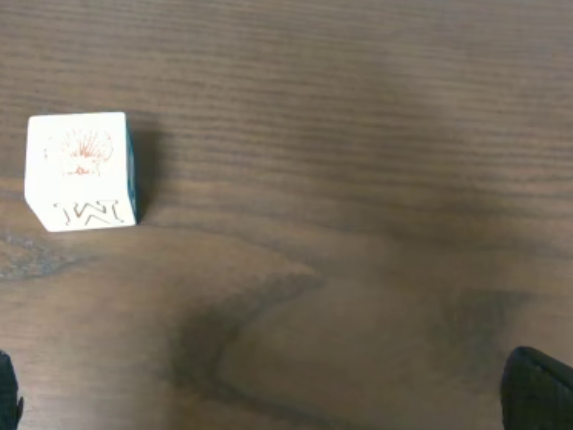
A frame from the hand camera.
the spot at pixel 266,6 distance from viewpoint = 22 centimetres
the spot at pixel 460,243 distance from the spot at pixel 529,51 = 11 centimetres
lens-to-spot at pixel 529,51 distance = 24 centimetres
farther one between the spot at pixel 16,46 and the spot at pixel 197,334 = the spot at pixel 16,46
